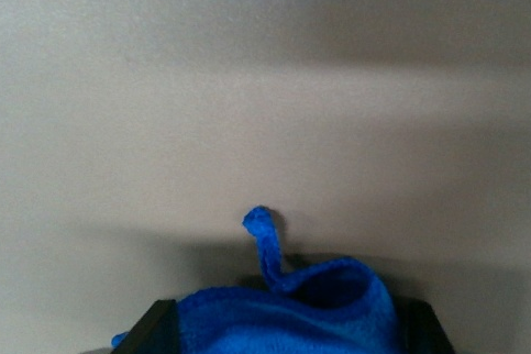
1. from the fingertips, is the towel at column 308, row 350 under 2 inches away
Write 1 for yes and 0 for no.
1
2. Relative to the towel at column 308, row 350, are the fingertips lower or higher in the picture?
higher
